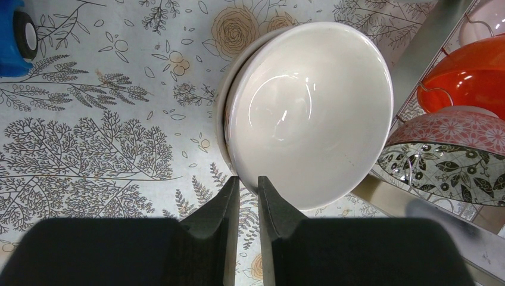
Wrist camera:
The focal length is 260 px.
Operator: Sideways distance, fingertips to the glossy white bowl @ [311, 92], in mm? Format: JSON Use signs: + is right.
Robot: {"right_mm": 46}
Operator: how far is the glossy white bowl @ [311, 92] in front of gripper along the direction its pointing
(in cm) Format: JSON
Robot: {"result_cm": 7.4}
